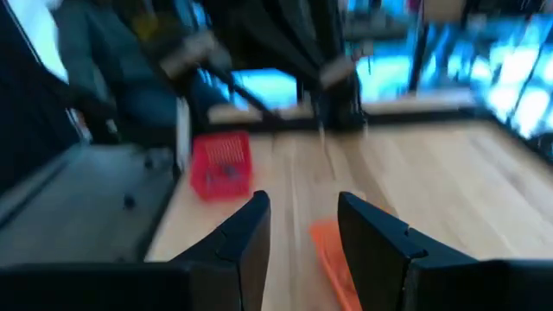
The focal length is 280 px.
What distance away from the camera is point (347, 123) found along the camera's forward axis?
673 millimetres

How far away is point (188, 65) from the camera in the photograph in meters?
0.21

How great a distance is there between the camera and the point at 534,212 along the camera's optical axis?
0.45 metres

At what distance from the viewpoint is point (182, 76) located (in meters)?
0.21

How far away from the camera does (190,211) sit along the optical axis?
503 mm

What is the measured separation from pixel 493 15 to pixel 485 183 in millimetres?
2039

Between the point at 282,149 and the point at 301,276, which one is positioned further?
the point at 282,149

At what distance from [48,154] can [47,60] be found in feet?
2.31

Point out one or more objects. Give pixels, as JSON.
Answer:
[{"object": "orange basket", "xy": [328, 251]}]

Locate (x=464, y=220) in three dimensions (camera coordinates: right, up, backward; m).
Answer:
(0.293, -0.105, -0.445)

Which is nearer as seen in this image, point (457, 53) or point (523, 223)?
point (523, 223)

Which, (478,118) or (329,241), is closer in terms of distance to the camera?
(329,241)

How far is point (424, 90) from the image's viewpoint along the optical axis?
2836 millimetres

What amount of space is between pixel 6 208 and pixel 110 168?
0.62m

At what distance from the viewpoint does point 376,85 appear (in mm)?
2943

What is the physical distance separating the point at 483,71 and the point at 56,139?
4198 millimetres

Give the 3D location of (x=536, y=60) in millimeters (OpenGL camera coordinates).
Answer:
(2716, 1011, -2964)

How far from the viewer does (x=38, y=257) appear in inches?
57.21
